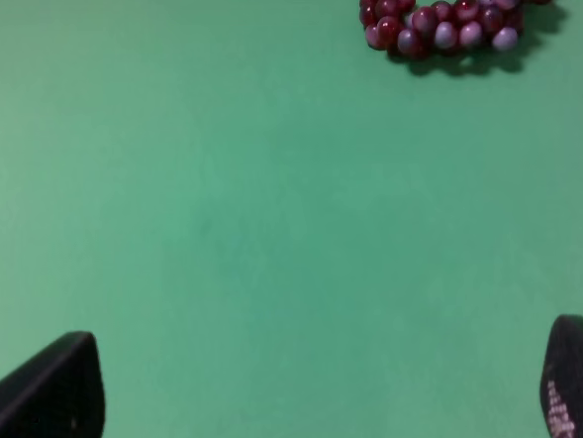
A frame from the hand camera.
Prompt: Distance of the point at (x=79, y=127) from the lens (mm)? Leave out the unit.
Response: 422

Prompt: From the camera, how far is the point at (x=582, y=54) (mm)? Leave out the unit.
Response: 460

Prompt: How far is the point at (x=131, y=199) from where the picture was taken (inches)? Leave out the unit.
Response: 15.1

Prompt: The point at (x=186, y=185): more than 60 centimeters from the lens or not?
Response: No.

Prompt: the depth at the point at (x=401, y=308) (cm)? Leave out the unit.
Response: 33.7

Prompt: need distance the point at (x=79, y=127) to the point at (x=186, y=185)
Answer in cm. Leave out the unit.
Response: 9.5

